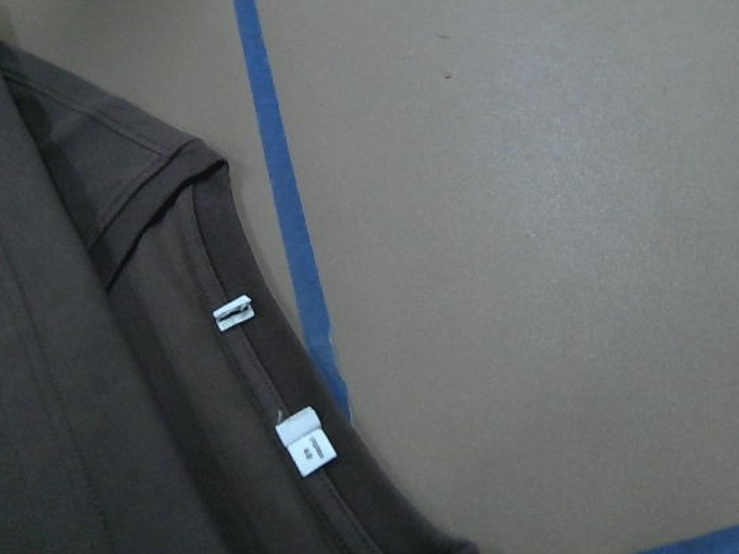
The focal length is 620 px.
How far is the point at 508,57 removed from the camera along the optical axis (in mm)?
249

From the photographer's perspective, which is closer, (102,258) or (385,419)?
(385,419)

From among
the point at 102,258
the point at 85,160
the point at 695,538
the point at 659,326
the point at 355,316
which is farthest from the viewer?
the point at 85,160

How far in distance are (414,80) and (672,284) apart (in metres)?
0.127

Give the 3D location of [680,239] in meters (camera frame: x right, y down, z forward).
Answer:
(0.102, -0.012, 0.202)

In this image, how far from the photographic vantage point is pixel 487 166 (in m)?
0.229

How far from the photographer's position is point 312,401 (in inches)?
8.02

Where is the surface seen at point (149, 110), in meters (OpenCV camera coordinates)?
(-0.096, -0.073, 0.278)

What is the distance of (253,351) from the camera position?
21.7 cm

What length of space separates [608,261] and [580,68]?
0.272 feet

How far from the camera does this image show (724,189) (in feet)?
0.676

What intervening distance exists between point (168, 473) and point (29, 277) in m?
0.102

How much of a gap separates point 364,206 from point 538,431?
0.335 ft

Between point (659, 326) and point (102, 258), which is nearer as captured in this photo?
point (659, 326)

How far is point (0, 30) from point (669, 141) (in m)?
0.320

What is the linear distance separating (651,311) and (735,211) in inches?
1.82

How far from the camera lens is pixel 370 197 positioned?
234 millimetres

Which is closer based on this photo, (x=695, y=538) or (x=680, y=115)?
(x=695, y=538)

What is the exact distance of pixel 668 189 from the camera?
0.691ft

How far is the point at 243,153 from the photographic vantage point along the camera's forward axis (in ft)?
0.840

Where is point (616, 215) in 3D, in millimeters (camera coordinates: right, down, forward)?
(84, -21, 211)

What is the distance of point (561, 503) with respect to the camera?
0.176 m

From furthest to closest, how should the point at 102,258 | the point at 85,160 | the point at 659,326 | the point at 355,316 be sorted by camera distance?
the point at 85,160 → the point at 102,258 → the point at 355,316 → the point at 659,326
